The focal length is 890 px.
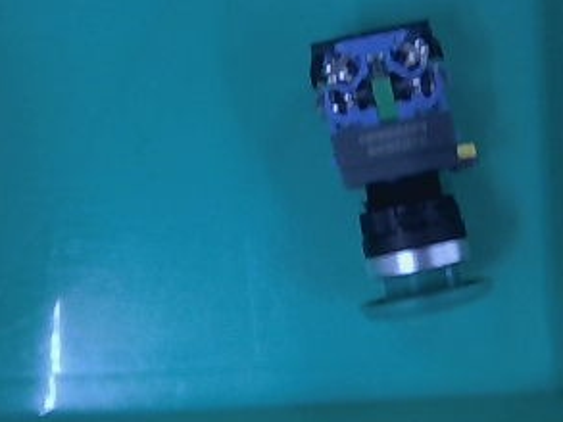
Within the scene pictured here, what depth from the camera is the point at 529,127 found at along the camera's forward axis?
0.855 ft

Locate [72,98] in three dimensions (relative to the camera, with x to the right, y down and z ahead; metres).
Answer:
(-0.061, -0.033, 0.276)

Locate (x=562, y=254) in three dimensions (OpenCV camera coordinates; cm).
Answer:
(8.4, 1.3, 26.1)

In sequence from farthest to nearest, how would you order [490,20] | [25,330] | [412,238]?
[25,330] → [490,20] → [412,238]

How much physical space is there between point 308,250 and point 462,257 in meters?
0.05

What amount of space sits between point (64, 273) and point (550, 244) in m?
0.15

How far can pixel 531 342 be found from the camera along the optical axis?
264 millimetres

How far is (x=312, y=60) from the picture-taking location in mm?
242

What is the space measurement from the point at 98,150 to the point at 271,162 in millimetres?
51

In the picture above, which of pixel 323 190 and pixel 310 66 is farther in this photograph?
pixel 323 190

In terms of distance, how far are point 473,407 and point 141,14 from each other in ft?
0.50

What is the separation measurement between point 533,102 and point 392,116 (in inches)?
2.03

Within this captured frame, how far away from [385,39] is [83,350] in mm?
131

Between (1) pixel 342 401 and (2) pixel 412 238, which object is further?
(1) pixel 342 401

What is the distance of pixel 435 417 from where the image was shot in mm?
261

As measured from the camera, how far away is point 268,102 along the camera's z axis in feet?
0.88

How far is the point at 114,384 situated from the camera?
0.917 ft

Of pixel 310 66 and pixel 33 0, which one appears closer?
pixel 310 66

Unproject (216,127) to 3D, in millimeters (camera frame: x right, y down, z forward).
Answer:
(-19, -24, 271)

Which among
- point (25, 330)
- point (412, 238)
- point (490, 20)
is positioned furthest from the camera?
point (25, 330)

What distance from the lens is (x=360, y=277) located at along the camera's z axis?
0.27 metres

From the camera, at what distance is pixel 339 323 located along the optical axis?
10.65 inches

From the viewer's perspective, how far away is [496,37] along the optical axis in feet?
0.85
